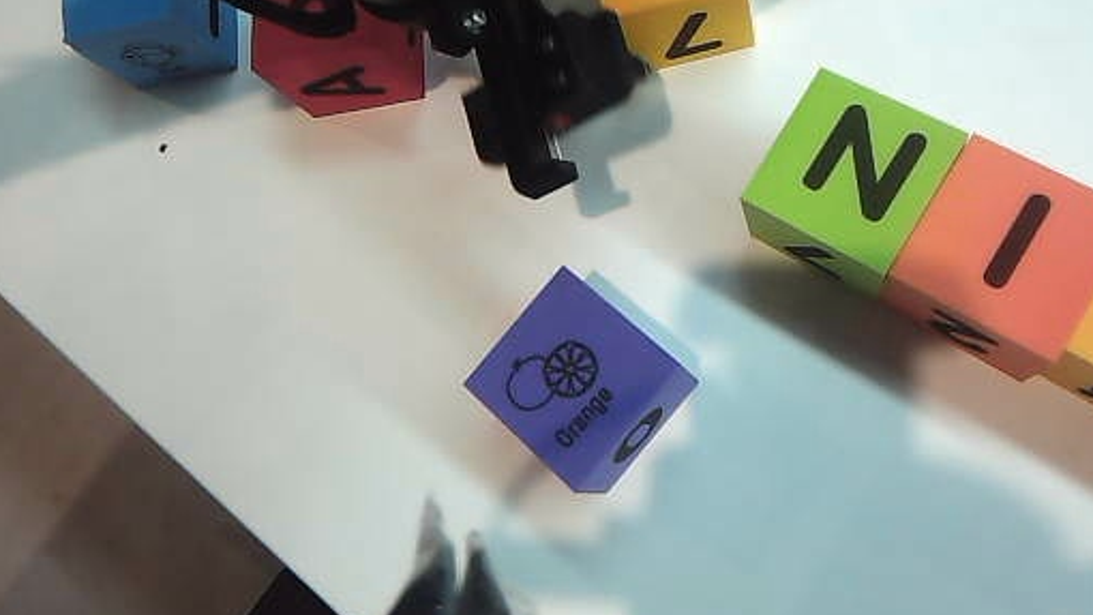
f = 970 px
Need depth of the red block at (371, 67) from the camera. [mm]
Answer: 387 mm
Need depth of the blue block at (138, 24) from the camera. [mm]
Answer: 405 mm
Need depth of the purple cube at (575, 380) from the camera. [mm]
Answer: 317 mm
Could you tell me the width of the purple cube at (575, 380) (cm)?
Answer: 6.0 cm
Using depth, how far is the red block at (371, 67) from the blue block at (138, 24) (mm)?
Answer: 104 mm
